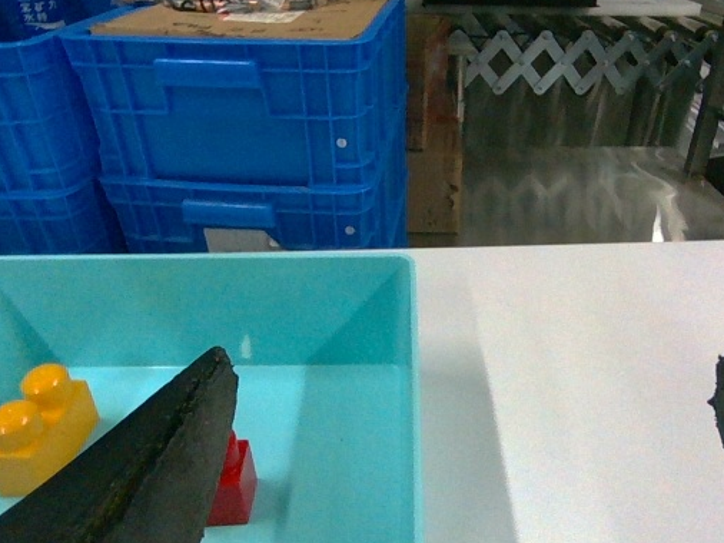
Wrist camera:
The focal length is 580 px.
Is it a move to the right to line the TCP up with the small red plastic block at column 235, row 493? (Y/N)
N

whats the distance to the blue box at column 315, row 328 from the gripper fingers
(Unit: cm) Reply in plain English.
The Euclidean distance from the gripper fingertips to the blue box at column 315, row 328 is 35.3 centimetres.

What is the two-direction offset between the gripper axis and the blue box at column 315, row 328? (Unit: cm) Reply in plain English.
To center the blue box at column 315, row 328 on the tool axis, the gripper moves 9.0 centimetres left and 22.0 centimetres down.

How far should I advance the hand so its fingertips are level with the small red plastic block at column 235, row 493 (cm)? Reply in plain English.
To be level with the small red plastic block at column 235, row 493, the gripper must still advance 12.7 centimetres.

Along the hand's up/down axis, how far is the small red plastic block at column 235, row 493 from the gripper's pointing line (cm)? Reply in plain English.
For the arm to point straight at the small red plastic block at column 235, row 493, its up/down shift in the gripper's own frame is 22.7 centimetres down.

